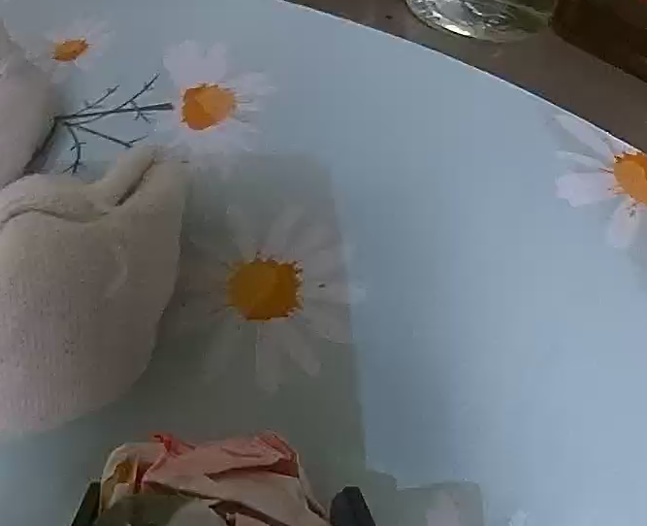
The rolled grey towel located at [33, 319] is at a depth of 109 mm.
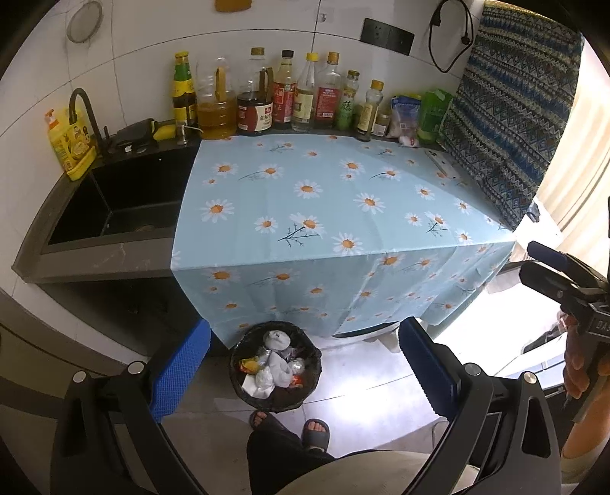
The black sink located at [114, 205] is at a depth of 600 mm.
